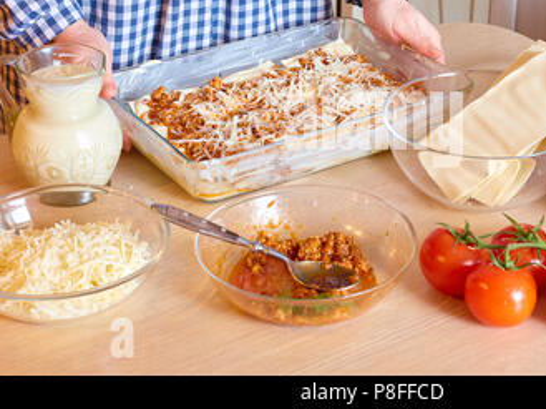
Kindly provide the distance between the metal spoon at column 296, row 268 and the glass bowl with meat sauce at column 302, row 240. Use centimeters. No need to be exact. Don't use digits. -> five centimetres
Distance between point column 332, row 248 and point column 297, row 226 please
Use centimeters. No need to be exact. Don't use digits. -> seven centimetres
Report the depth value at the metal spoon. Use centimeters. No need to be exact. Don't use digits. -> one hundred nine centimetres
